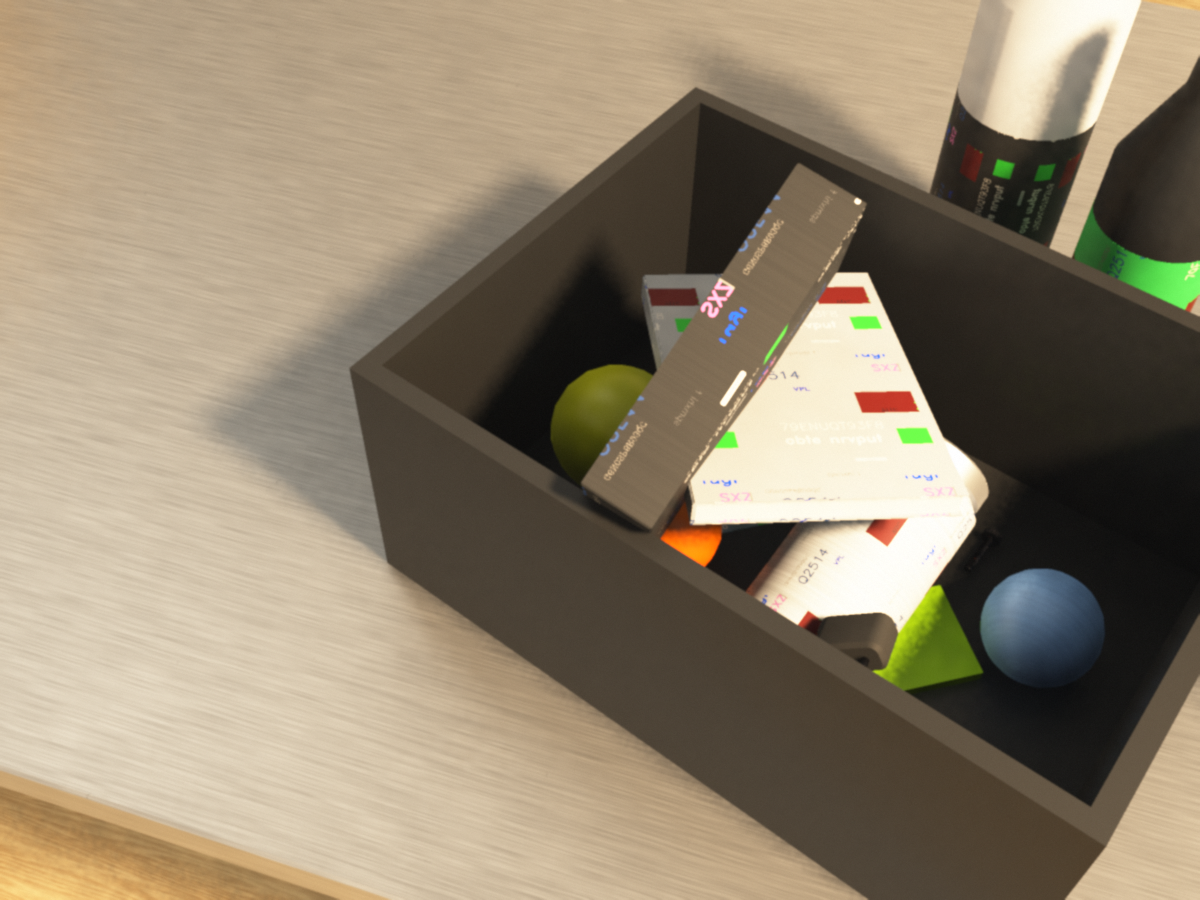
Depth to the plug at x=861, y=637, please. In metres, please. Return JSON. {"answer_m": 0.629}
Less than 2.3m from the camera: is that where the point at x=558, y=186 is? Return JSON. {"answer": true}
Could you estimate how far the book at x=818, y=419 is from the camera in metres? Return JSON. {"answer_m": 0.657}
